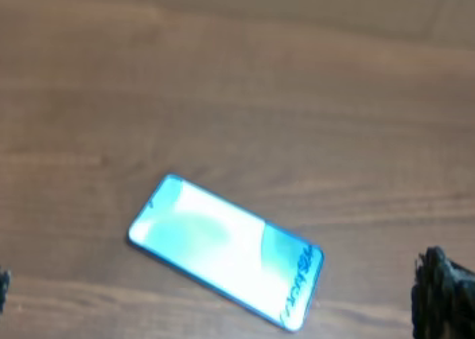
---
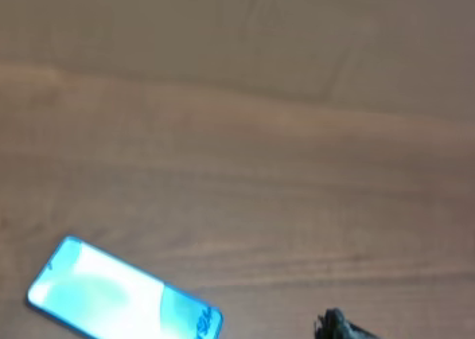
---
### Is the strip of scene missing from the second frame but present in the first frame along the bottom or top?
Bottom.

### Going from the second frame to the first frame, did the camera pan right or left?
Left.

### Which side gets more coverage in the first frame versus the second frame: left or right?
Left.

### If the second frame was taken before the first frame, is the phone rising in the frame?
Yes.

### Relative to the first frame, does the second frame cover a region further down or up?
Up.

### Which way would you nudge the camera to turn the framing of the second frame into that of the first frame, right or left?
Left.

